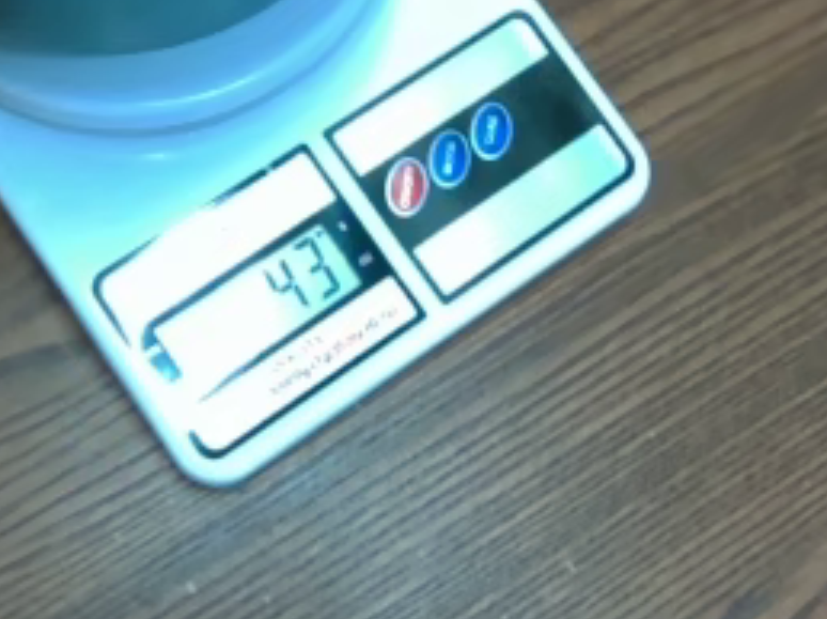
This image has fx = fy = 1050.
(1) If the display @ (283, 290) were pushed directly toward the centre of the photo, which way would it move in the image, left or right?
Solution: right
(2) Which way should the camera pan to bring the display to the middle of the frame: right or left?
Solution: left
